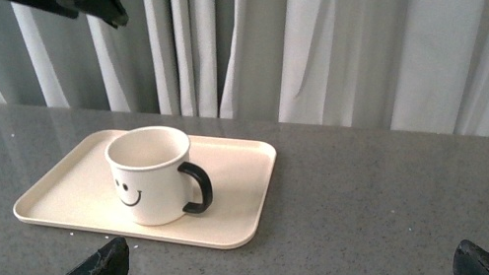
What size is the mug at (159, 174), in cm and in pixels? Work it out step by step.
Actual size ≈ 12.1 cm
Endpoints: (144, 127), (174, 220)
Size in the image = √((174 - 144)² + (220 - 127)²) = 98 px
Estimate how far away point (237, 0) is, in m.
0.583
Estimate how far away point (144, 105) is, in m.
0.757
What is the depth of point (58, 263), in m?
0.416
